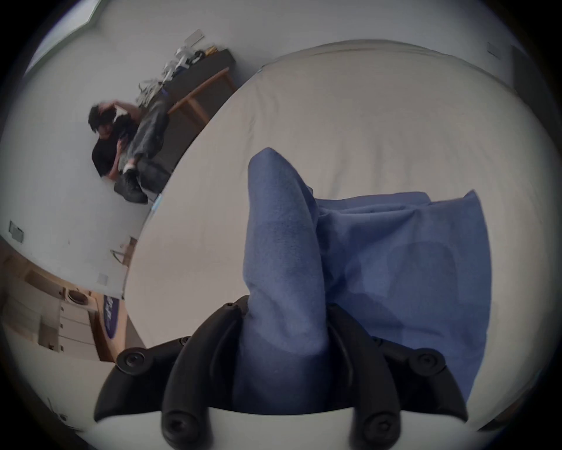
| which nearer the point at (343,275) or the point at (348,148) | The point at (343,275) |
| depth reading for the point at (345,156) | 18.2 centimetres |
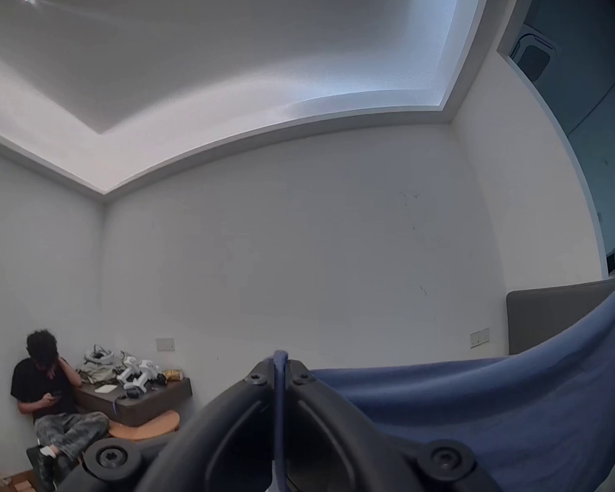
| depth reading for the point at (477,277) | 130.2 centimetres |
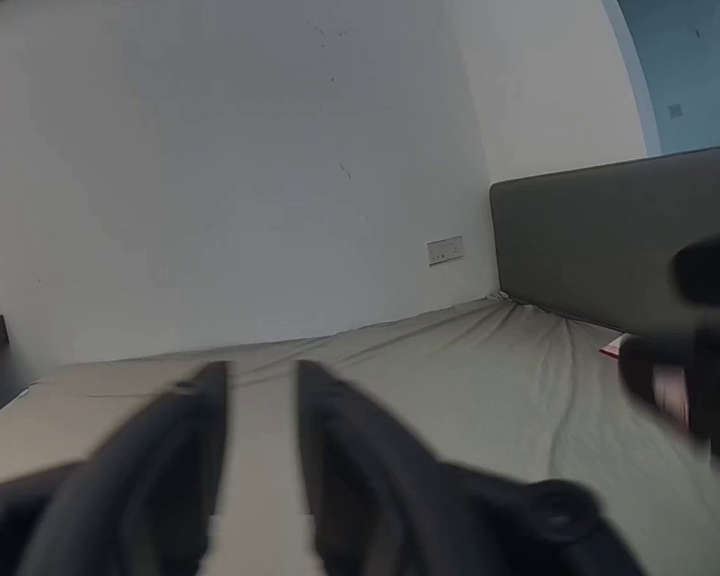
| depth reading for the point at (368,314) | 155.0 centimetres |
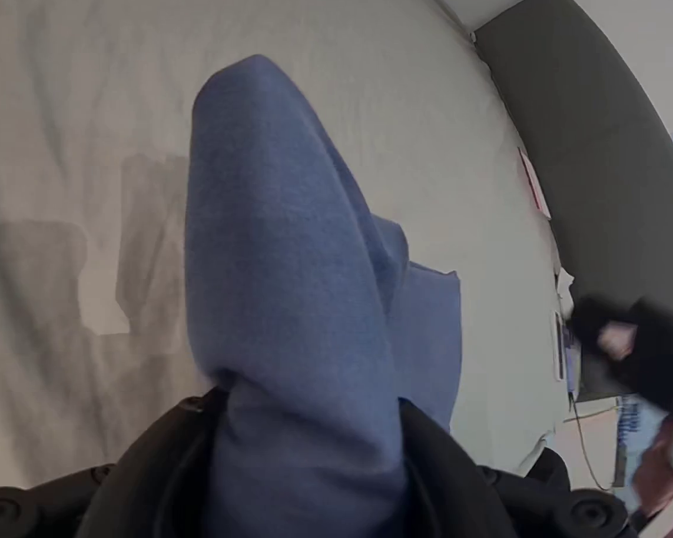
| depth reading for the point at (152,343) | 12.5 centimetres |
